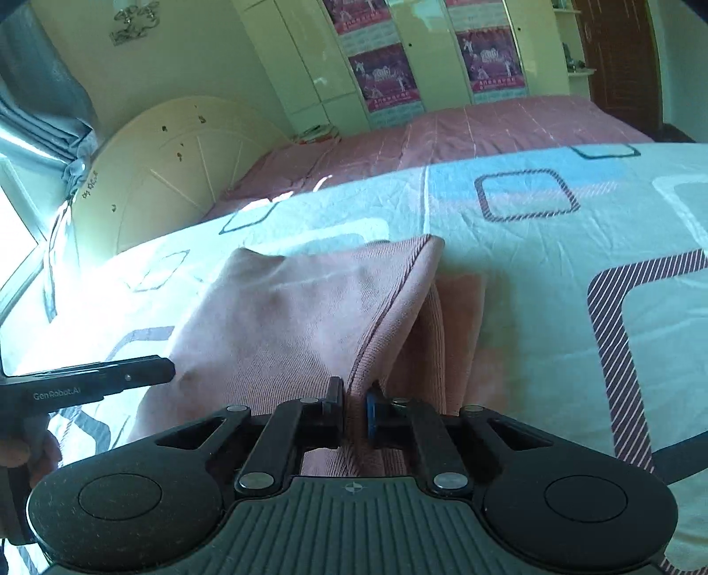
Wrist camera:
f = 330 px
Which is at less depth: pixel (x=359, y=228) or pixel (x=509, y=42)? Pixel (x=359, y=228).
Estimate how far pixel (x=354, y=65) lies from pixel (x=509, y=42) in the physical scene. Approx. 107.9 cm.
How far away from the viewer does pixel (x=547, y=404) sit? Approx. 16.2 cm.
From where the camera is, is pixel (x=259, y=521) the more distant one compared to pixel (x=184, y=395)? Nope.
How far apart are pixel (x=184, y=395) and pixel (x=259, y=521) in real space, point to point? Approx. 16.8 cm.
Work out how far pixel (x=629, y=210) is from the camera's viewpoint. Approx. 23.3 cm.
